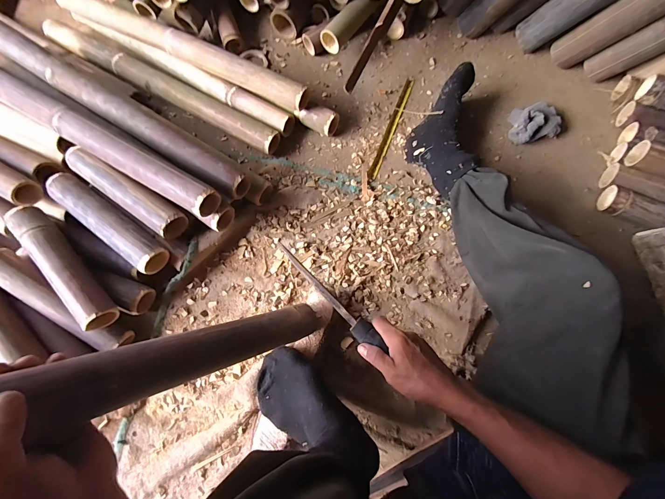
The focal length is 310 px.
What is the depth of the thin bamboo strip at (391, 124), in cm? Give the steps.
Edges: (412, 79), (369, 181)
True size ≈ 26.8 cm
Size in pixels = √((412 − 369)² + (181 − 79)²) = 111 px
Distance = focal length × true size / size in pixels = 310 × 26.8 / 111 = 74.8 cm
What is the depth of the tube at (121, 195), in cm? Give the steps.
Edges: (68, 148), (182, 233)
True size ≈ 27.3 cm
Size in pixels = √((182 − 68)² + (233 − 148)²) = 142 px
Distance = focal length × true size / size in pixels = 310 × 27.3 / 142 = 59.6 cm
